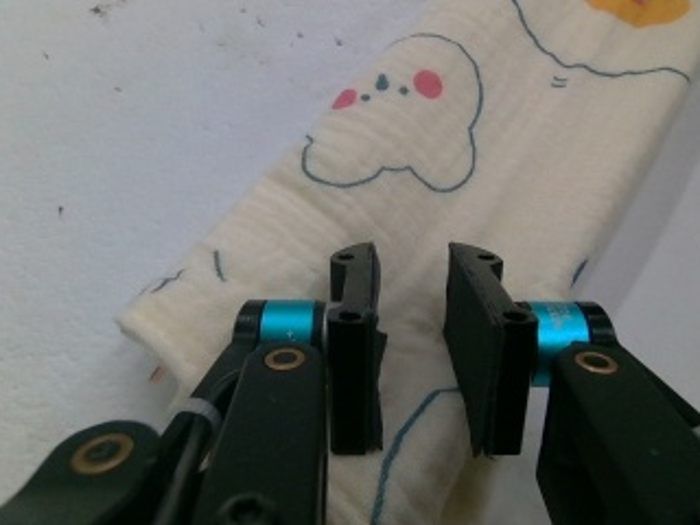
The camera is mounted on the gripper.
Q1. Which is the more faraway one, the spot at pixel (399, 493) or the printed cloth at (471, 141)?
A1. the printed cloth at (471, 141)

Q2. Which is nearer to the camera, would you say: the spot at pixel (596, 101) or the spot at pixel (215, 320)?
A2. the spot at pixel (215, 320)

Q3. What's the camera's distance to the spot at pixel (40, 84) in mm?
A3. 158mm

